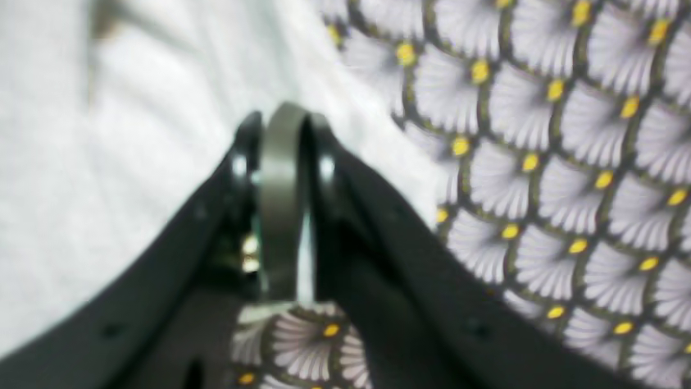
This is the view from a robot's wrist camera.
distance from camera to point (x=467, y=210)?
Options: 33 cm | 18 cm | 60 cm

18 cm

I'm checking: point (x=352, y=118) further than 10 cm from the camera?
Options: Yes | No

Yes

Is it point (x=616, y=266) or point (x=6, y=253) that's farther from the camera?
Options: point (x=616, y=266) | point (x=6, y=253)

point (x=616, y=266)

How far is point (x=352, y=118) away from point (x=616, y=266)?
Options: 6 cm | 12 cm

12 cm

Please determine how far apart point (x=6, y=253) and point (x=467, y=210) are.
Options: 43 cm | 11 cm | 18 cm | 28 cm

18 cm

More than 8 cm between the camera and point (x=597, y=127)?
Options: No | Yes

Yes

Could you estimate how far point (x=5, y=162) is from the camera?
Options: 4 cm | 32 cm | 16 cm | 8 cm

16 cm

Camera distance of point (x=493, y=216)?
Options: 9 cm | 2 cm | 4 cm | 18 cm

18 cm

